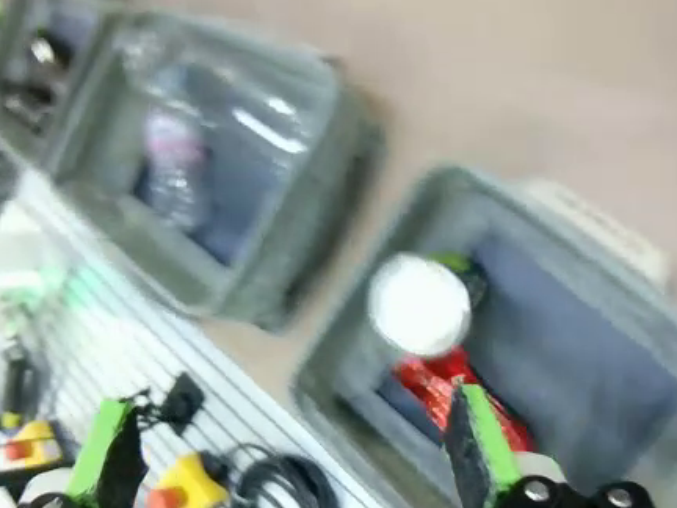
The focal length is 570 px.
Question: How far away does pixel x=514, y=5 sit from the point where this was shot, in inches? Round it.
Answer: 17in

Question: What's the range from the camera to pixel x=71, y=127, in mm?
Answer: 551mm

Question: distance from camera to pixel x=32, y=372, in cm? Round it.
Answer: 90cm

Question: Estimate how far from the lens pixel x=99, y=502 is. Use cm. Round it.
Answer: 10cm

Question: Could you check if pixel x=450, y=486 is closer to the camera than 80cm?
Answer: yes

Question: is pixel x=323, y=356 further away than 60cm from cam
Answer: no

